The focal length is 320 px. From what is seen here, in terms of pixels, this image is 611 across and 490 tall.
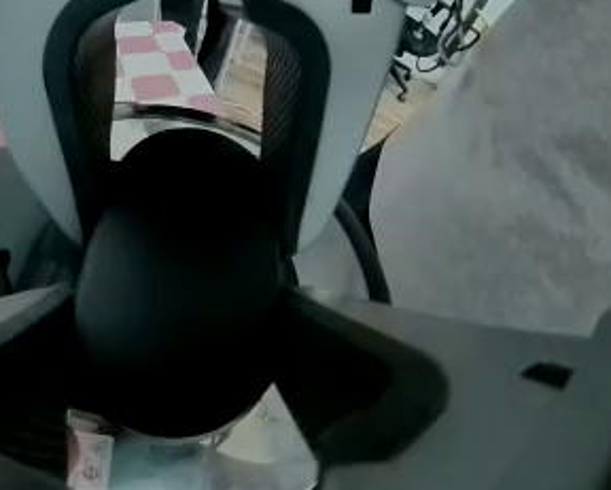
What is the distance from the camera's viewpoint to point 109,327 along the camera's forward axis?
0.294 ft

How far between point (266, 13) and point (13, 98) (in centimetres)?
6.3

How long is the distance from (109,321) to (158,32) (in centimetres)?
64.1

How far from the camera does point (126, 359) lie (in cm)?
9.1

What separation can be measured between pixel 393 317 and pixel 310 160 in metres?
0.047

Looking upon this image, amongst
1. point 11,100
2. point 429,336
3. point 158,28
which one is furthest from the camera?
point 158,28

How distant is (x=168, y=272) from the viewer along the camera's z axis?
0.099 meters

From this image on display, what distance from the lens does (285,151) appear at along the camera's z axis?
93 millimetres

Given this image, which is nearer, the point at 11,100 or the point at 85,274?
the point at 11,100

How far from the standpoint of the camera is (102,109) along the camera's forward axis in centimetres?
7.6

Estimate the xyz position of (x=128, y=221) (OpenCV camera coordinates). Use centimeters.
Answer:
(-5.5, -0.5, 9.3)

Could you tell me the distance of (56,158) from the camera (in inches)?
2.39

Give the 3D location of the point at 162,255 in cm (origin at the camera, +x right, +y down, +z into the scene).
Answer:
(-4.4, 0.5, 9.8)

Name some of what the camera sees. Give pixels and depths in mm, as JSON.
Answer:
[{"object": "rounded black knob", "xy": [175, 274], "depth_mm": 100}]

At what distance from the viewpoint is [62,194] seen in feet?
0.226

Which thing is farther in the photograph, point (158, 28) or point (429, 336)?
point (158, 28)

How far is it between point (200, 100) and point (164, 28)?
0.242 m

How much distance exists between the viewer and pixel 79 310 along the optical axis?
0.087m
